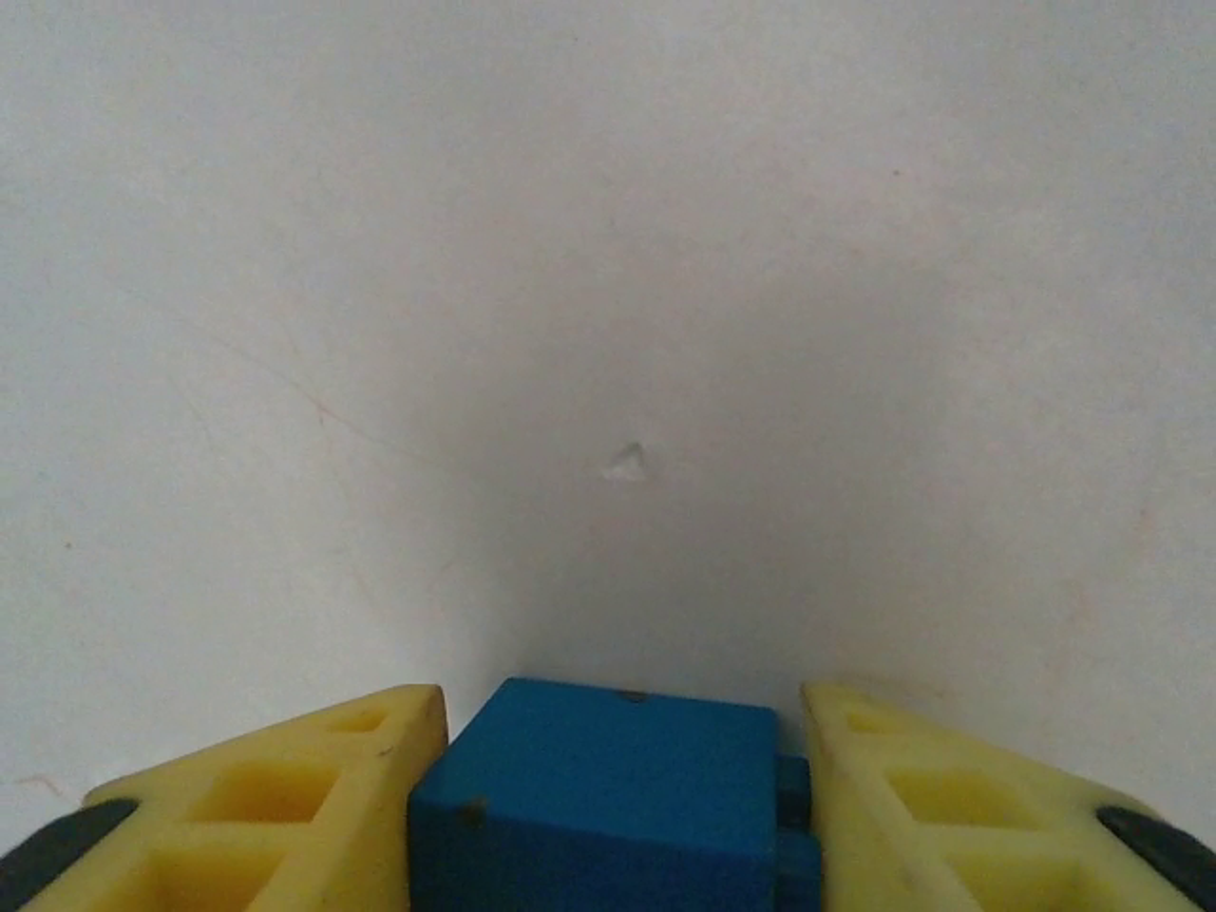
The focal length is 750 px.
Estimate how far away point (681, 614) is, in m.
0.101
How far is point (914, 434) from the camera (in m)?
0.090
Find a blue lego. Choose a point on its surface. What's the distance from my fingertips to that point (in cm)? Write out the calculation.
Where the fingertips would meet: pixel (615, 722), depth ≈ 9.4 cm
Blue lego: pixel (601, 808), depth ≈ 7.7 cm
Ahead = object depth − fingertip depth = 7.7 − 9.4 = -1.7 cm
Right of the fingertips ≈ -0.2 cm
Down from the fingertips ≈ 0.3 cm
Distance = √(ahead² + right² + down²) = √((-1.7)² + (-0.2)² + 0.3²) = 1.7 cm
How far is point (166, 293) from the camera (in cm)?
11.7
